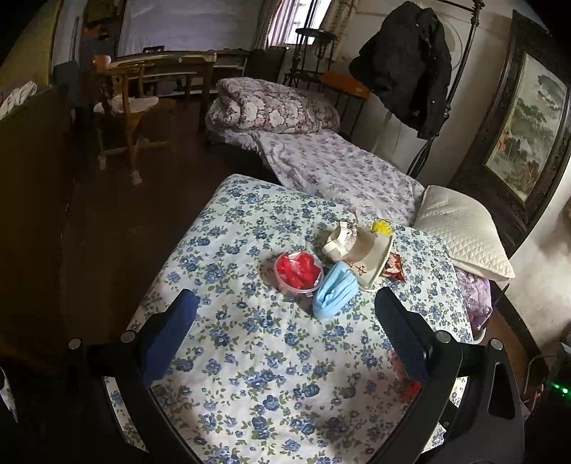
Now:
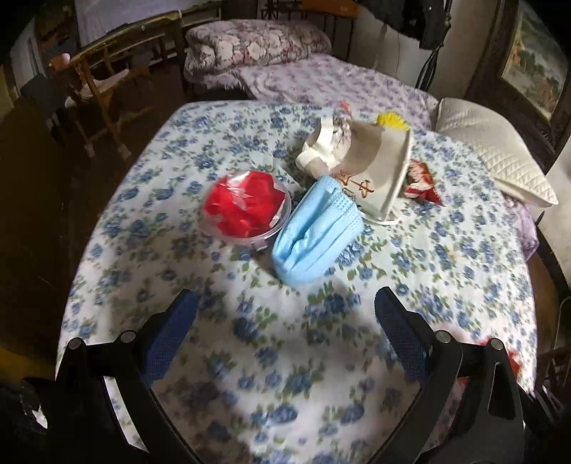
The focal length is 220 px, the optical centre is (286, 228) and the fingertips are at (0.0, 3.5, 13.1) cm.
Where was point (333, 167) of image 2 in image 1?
[344, 255]
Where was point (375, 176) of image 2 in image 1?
[368, 264]
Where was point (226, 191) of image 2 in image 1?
[288, 262]
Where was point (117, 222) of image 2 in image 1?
[193, 260]
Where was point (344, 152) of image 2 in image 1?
[351, 246]
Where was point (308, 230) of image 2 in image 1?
[333, 290]
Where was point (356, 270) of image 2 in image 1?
[351, 314]
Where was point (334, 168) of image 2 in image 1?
[344, 255]
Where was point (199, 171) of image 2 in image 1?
[257, 240]
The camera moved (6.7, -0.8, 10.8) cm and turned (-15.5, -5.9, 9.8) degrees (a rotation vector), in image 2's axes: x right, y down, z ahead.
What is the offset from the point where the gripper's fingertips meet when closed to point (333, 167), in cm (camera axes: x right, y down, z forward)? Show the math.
In image 1: (344, 255)
Lens distortion: small
Corrected for the turn = (344, 255) rotated by (15.5, 5.9, -9.8) degrees = (368, 182)
Parallax in x = 368 - 333 = 35 px
Pixels from centre = 368 - 286 = 82 px
Depth = (focal length * move right - pixels from centre * move ahead) / parallax = (220 * 6.7 - 82 * 10.8) / 35 = (1474 - 885.6) / 35 = 588.4 / 35 = 16.8 cm
Right of the camera ≈ 3.8 cm
Down from the camera ≈ -4.8 cm
Offset = (right, down, depth) - fingertips = (3.8, -4.8, 16.8) - (0.0, 3.5, 13.1) = (3.8, -8.3, 3.7) cm
Would closing now pinch that exact spot? no
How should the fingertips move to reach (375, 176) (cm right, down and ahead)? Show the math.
In image 1: (368, 264)
Lens distortion: too large to triangulate
Estimated depth ≈ 14.3 cm
Right of the camera ≈ 6.3 cm
Down from the camera ≈ -3.7 cm
Offset = (right, down, depth) - fingertips = (6.3, -3.7, 14.3) - (0.0, 3.5, 13.1) = (6.3, -7.2, 1.2) cm
Would closing now pinch that exact spot? no
